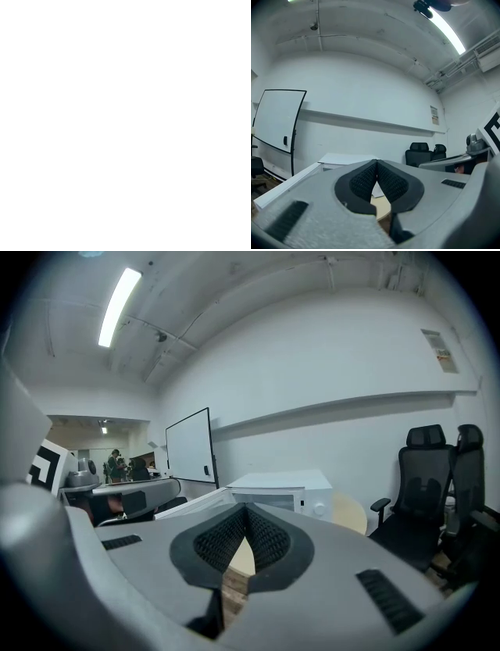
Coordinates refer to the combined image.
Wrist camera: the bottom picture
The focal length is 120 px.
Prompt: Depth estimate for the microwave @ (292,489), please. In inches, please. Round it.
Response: 16 inches

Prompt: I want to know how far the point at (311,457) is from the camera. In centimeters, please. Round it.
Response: 106 centimeters

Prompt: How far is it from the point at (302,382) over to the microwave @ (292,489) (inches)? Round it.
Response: 38 inches

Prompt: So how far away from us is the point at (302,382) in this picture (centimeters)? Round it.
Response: 93 centimeters

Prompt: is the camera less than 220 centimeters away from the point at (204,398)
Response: Yes

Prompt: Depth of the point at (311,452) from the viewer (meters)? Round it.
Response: 1.05 meters

